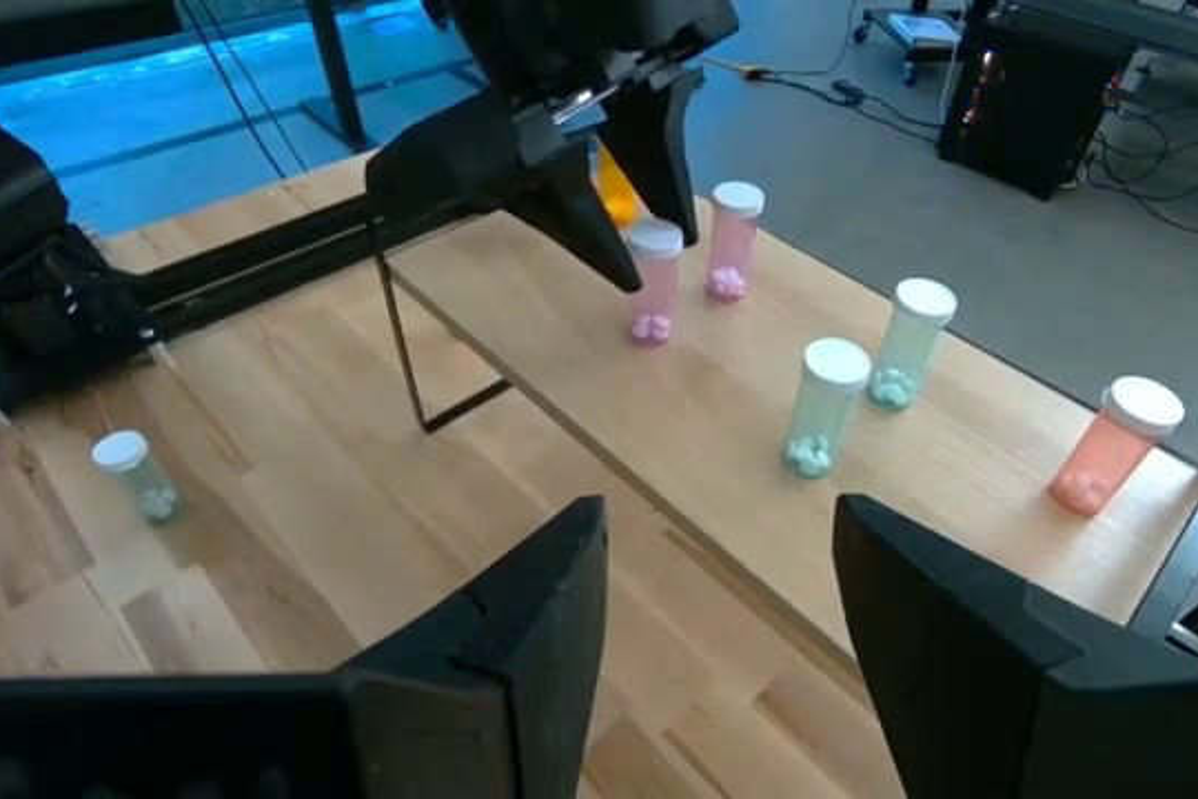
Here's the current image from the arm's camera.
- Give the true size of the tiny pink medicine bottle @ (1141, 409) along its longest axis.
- roughly 6.5 cm
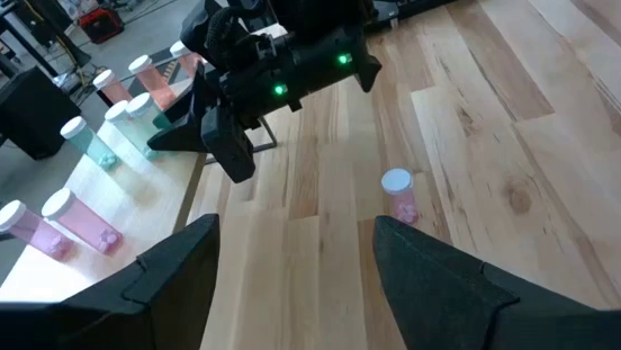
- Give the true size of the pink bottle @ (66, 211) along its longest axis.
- roughly 6.5 cm
